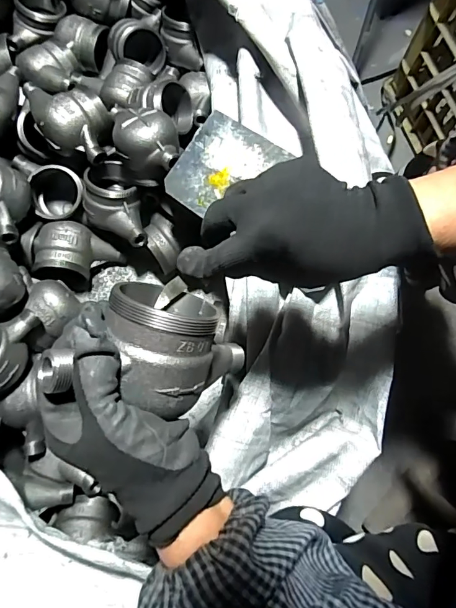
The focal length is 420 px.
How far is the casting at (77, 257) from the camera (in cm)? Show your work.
Edge pixels: (32, 257), (124, 257)
Real size ≈ 13.9 cm
Size in the image = 124 - 32 = 92 px
Depth = focal length × real size / size in the image = 420 × 13.9 / 92 = 63.5 cm
